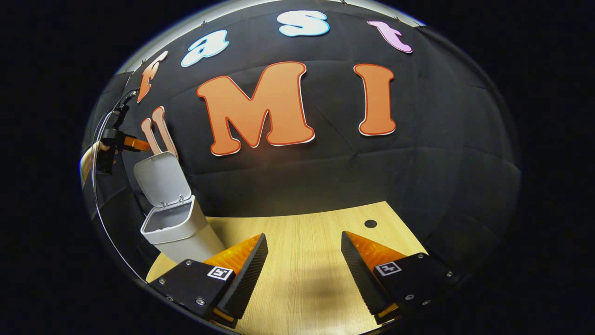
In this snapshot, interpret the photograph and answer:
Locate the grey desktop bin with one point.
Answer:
(174, 227)

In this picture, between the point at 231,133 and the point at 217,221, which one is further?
the point at 217,221

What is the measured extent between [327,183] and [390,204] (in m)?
0.402

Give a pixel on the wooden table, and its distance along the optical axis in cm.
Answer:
(325, 217), 63.7 cm

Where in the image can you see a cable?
(95, 186)

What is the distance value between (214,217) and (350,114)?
2.751 ft

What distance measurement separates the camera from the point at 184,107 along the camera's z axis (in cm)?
41.3

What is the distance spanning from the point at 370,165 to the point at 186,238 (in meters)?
0.693

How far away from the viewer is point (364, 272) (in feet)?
0.225

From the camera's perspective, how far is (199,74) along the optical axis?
1.158ft

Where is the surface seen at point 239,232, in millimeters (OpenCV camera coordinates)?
(-263, 314, 592)

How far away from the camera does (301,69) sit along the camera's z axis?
1.220ft

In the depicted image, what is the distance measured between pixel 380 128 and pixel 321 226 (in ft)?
1.629

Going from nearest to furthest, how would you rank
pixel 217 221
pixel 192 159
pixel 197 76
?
pixel 197 76 < pixel 192 159 < pixel 217 221

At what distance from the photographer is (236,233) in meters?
0.589

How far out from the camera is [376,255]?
0.085 metres

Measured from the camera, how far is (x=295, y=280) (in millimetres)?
347

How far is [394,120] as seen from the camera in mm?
452

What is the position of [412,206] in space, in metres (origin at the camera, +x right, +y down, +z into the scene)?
(0.660, 0.228, 0.660)

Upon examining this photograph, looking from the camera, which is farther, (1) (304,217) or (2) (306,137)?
(1) (304,217)
